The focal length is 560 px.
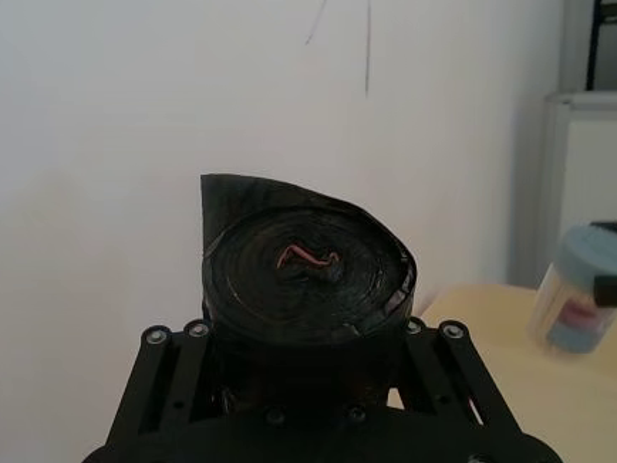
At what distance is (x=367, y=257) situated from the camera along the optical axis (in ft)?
0.48

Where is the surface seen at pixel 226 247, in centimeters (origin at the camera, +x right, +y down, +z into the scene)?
(-2.2, 0.4, 14.7)

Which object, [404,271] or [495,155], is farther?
[495,155]

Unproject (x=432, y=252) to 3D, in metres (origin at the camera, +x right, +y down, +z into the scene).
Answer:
(0.134, 0.023, 0.613)

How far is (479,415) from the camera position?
5.38 inches

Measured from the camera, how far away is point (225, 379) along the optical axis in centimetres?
14.3

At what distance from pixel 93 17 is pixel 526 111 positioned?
76.2cm

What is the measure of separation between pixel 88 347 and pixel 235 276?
0.412 feet

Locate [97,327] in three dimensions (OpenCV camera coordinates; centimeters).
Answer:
(-9.2, 4.2, 23.9)

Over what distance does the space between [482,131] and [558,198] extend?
281 millimetres

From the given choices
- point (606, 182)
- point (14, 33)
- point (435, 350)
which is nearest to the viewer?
point (435, 350)

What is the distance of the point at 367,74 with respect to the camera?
0.42 m

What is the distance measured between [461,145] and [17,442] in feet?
1.75

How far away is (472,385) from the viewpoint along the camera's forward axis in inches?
5.59

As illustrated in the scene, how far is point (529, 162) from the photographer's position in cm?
92.5

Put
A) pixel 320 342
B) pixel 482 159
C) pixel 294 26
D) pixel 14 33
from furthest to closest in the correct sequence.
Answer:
pixel 482 159
pixel 294 26
pixel 14 33
pixel 320 342

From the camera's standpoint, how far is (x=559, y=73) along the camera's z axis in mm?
1016

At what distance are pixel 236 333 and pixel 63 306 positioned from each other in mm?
125

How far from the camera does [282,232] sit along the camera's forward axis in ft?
0.49

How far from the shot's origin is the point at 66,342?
8.86 inches

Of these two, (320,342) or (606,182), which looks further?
(606,182)

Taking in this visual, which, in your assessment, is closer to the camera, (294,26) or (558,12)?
(294,26)

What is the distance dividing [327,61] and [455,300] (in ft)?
1.11
